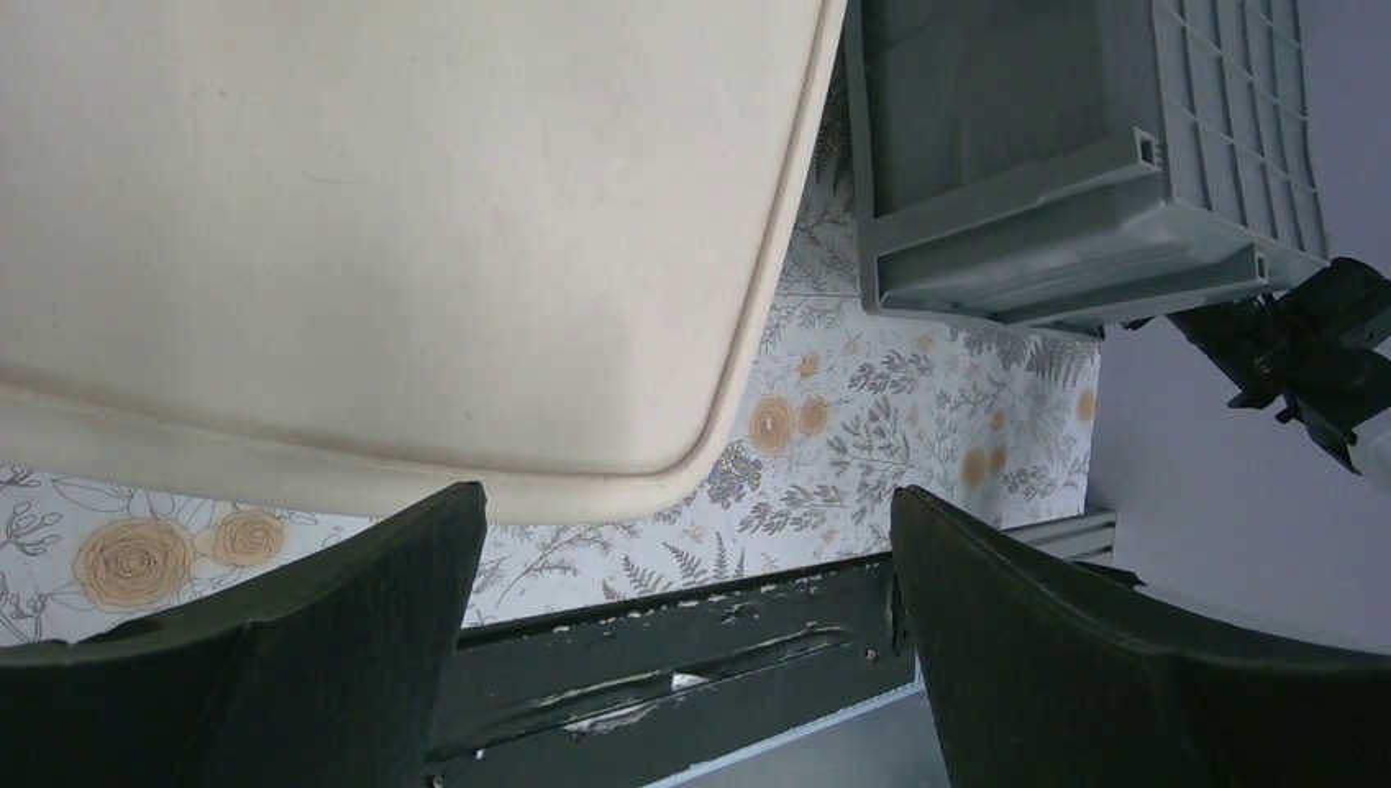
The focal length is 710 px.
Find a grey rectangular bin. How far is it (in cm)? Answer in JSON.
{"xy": [1080, 130], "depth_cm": 34.0}
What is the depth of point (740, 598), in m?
0.499
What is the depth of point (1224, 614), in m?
0.755
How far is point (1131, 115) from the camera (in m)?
0.323
